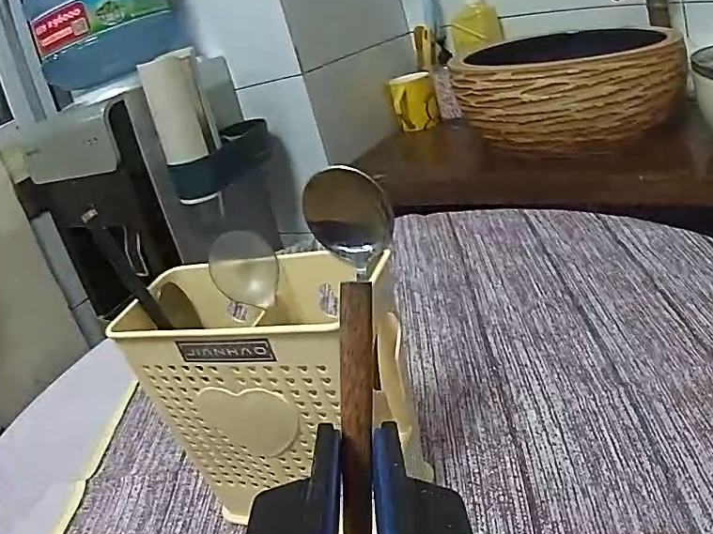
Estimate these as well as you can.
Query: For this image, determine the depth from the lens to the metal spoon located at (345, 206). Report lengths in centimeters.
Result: 26.4 cm
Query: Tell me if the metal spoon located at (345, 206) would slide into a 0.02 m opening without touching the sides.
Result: no
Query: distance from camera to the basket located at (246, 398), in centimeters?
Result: 27.4 cm
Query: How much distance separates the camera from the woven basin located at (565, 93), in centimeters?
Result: 68.0 cm
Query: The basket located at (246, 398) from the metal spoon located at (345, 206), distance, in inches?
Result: 4.1 in
